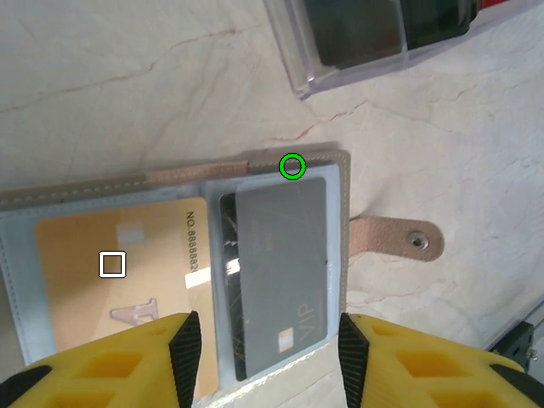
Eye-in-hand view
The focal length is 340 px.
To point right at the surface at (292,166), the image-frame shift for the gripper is up.
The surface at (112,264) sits 5.7 centimeters from the gripper's fingertips.
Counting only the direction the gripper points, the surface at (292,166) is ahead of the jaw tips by 8.2 centimeters.
